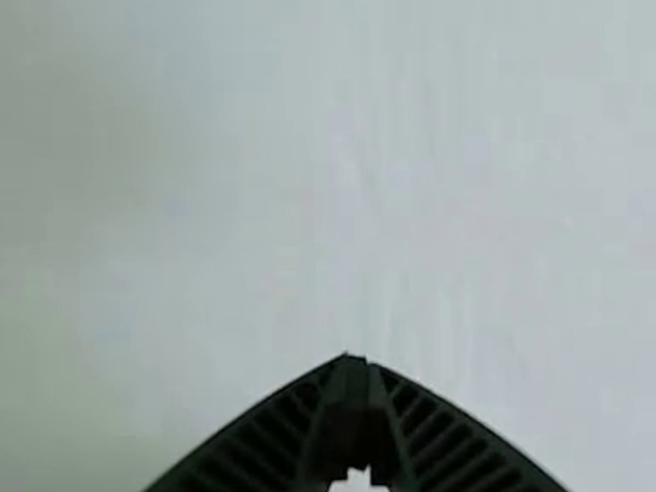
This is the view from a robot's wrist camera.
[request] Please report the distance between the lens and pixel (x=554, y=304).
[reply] 22.5 cm, roughly.
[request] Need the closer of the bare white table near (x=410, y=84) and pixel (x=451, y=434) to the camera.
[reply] Pixel (x=451, y=434), by the look of it.
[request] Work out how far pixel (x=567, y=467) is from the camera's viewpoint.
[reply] The depth is 23.0 cm.
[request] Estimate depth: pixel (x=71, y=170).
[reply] Close to 25.5 cm.
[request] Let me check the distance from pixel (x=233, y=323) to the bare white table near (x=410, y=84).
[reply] approx 9.2 cm
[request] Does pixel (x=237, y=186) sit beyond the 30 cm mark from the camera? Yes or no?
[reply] no
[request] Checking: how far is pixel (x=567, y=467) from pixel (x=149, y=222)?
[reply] roughly 15.1 cm
